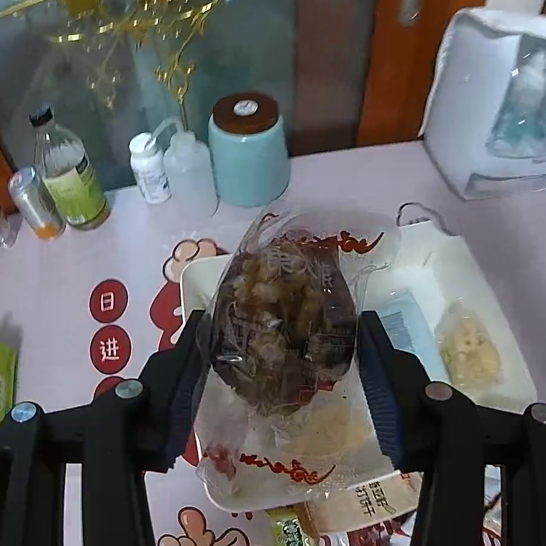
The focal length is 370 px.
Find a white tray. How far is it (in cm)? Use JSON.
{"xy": [434, 266], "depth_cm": 43.8}
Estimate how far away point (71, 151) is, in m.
0.416
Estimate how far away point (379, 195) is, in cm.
54.0
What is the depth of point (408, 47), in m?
0.501
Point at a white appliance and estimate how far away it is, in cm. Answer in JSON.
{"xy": [497, 129], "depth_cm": 42.7}
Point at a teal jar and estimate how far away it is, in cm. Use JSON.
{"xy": [245, 126], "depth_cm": 43.3}
